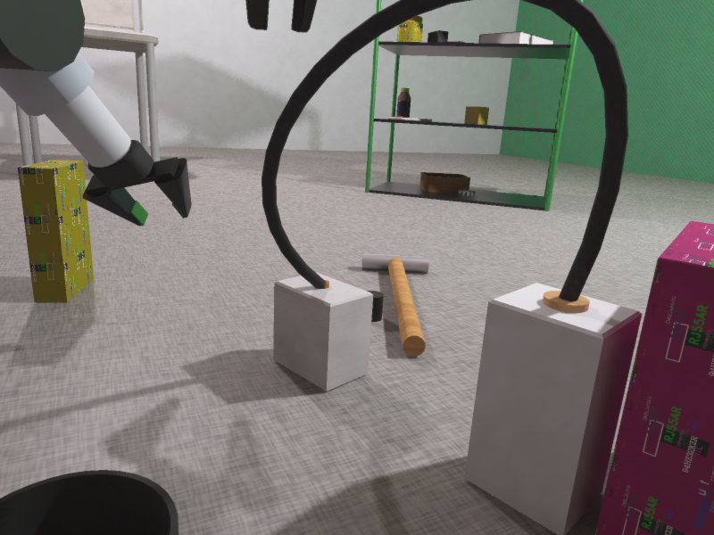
I want to know how far the spot at pixel (175, 186) is from the camera.
Answer: Approx. 488 millimetres
How far off is the hammer at (402, 295) from whoever took this picture?
Answer: Approx. 686 millimetres
How much extra distance from the camera does the spot at pixel (412, 246) have compared with the box at (56, 228)?
Answer: Approx. 419 millimetres
